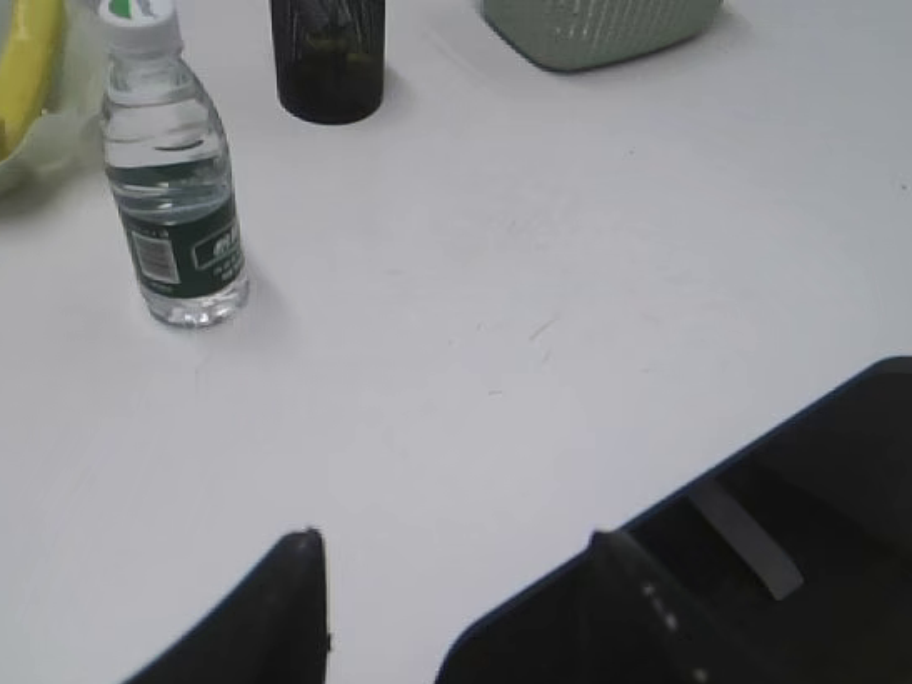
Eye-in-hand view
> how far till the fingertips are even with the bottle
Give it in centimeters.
29.3 cm
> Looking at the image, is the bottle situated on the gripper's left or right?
left
